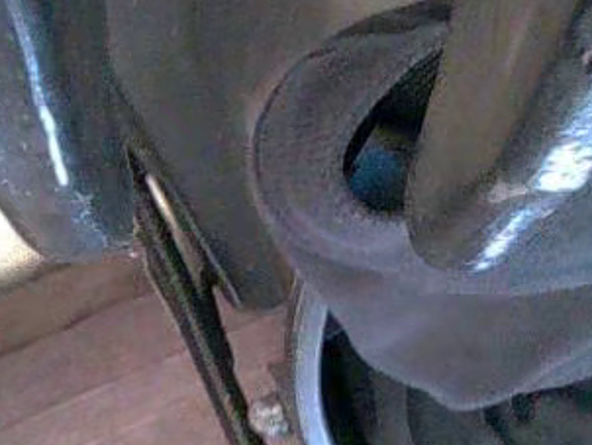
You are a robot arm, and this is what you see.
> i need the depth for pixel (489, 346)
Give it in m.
0.203 m.
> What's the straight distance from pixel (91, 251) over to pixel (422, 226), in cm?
4.4 cm.
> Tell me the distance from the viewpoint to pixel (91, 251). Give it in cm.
9.3 cm.
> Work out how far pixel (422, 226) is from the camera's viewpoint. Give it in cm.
10.7 cm.
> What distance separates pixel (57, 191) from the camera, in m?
0.076 m.
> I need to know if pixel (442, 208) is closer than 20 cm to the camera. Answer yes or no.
Yes.
